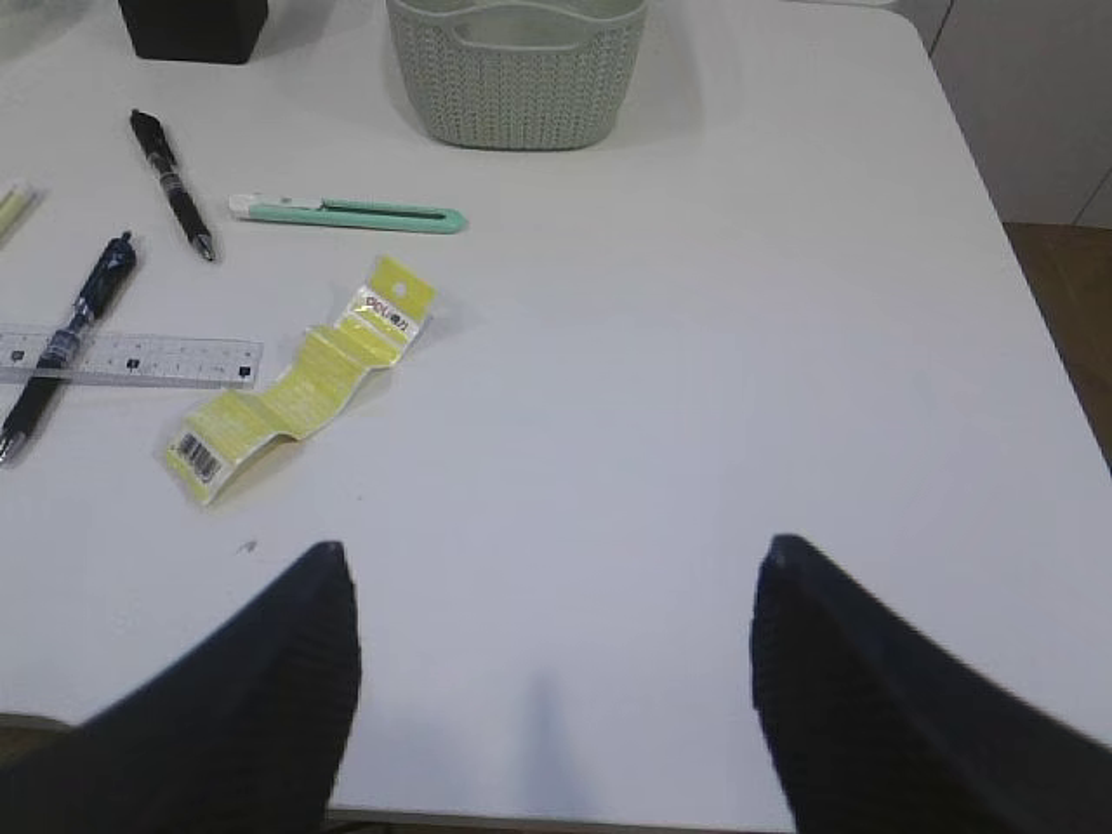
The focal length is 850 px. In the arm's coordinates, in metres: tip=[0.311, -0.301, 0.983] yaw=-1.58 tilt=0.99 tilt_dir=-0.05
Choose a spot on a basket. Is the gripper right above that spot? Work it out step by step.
Basket: pixel (504, 73)
Where the gripper would land: (509, 787)
Gap right in the picture ≈ -0.007 m
Gap up in the picture ≈ 0.359 m
Picture right, in the arm's axes = (cos(yaw), sin(yaw)) = (cos(-1.58), sin(-1.58)) = (-0.009, -1.000)
Picture up, in the arm's axes = (-sin(yaw), cos(yaw)) = (1.000, -0.009)
Move = gap right · picture right + gap up · picture up = -0.007 · (-0.009, -1.000) + 0.359 · (1.000, -0.009) = (0.359, 0.004) m
Goal = tip + move = (0.311, -0.301) + (0.359, 0.004) = (0.670, -0.297) m
Length of the move = √(0.359² + 0.004²) = 0.359 m
Lined up (within 0.02 m)? 0.359 ≥ 0.02, so no
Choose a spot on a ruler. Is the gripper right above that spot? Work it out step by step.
Ruler: pixel (113, 357)
Where the gripper would land: (509, 787)
Gap right in the picture ≈ -0.191 m
Gap up in the picture ≈ 0.193 m
Picture right, in the arm's axes = (cos(yaw), sin(yaw)) = (cos(-1.58), sin(-1.58)) = (-0.009, -1.000)
Picture up, in the arm's axes = (-sin(yaw), cos(yaw)) = (1.000, -0.009)
Move = gap right · picture right + gap up · picture up = -0.191 · (-0.009, -1.000) + 0.193 · (1.000, -0.009) = (0.195, 0.189) m
Goal = tip + move = (0.311, -0.301) + (0.195, 0.189) = (0.506, -0.112) m
Length of the move = √(0.195² + 0.189²) = 0.272 m
Lined up (within 0.02 m)? 0.272 ≥ 0.02, so no
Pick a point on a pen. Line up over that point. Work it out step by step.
Pen: pixel (113, 268)
Where the gripper would land: (509, 787)
Gap right in the picture ≈ -0.205 m
Gap up in the picture ≈ 0.250 m
Picture right, in the arm's axes = (cos(yaw), sin(yaw)) = (cos(-1.58), sin(-1.58)) = (-0.009, -1.000)
Picture up, in the arm's axes = (-sin(yaw), cos(yaw)) = (1.000, -0.009)
Move = gap right · picture right + gap up · picture up = -0.205 · (-0.009, -1.000) + 0.250 · (1.000, -0.009) = (0.252, 0.203) m
Goal = tip + move = (0.311, -0.301) + (0.252, 0.203) = (0.563, -0.098) m
Length of the move = √(0.252² + 0.203²) = 0.324 m
Lined up before moving (within 0.02 m)? 0.324 ≥ 0.02, so no
